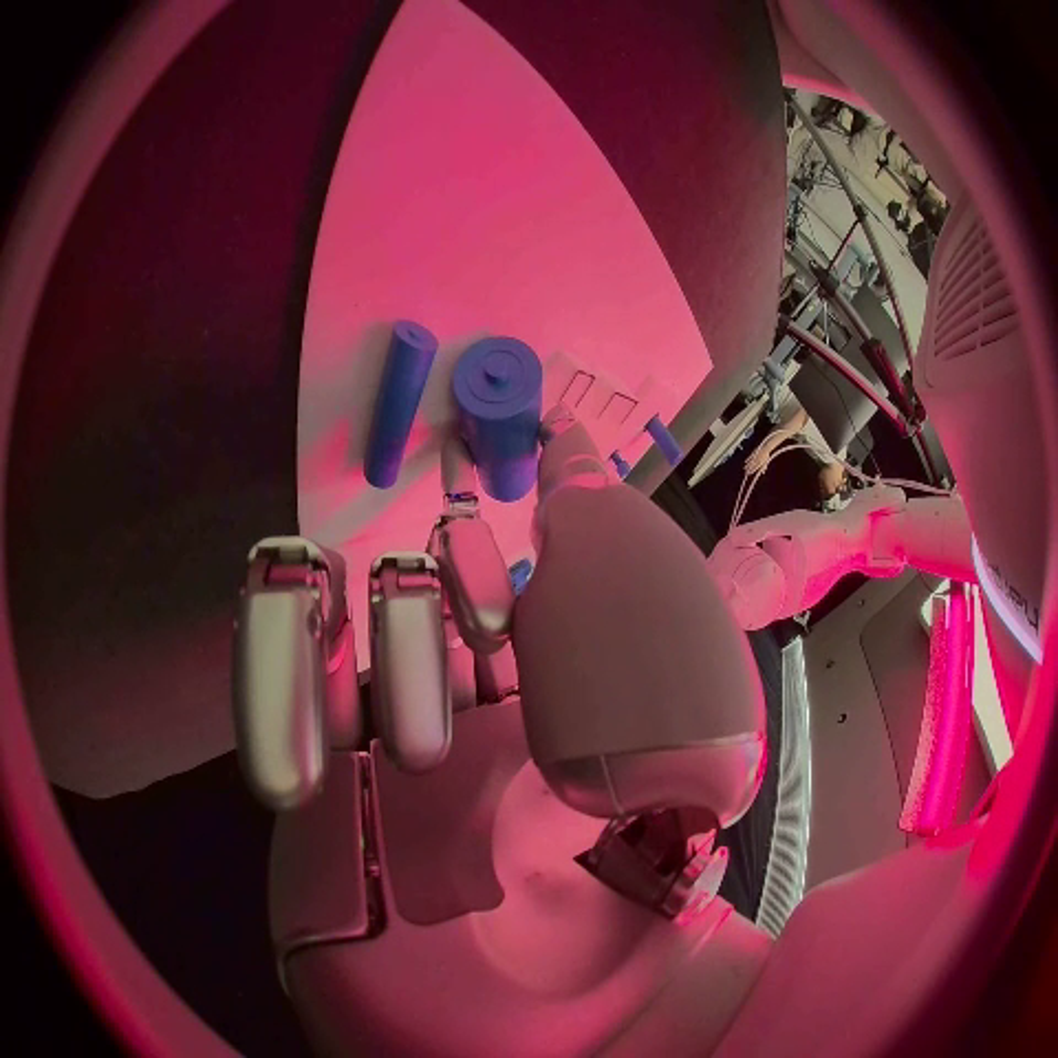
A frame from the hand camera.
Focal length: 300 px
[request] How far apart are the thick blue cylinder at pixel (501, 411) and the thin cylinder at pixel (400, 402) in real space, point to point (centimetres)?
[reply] Roughly 3.6cm.
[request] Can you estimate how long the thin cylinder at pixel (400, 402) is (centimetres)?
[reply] Roughly 5.0cm.
